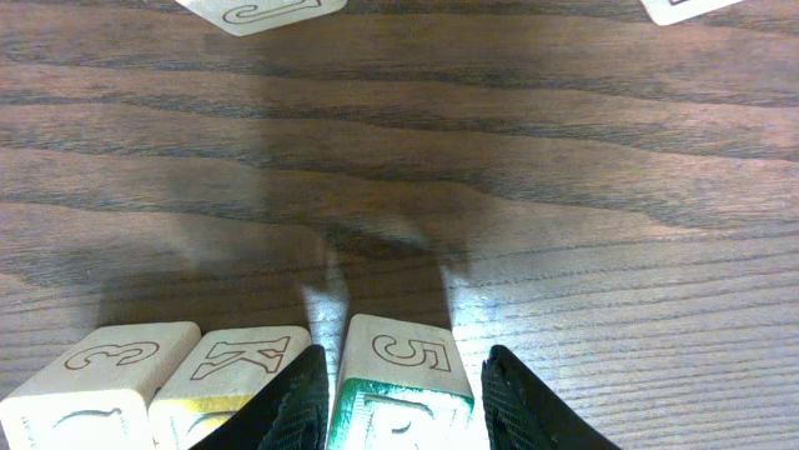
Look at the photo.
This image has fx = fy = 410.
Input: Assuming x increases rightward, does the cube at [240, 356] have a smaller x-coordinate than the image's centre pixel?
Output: yes
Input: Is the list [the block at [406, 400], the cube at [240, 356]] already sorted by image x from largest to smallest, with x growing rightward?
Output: yes
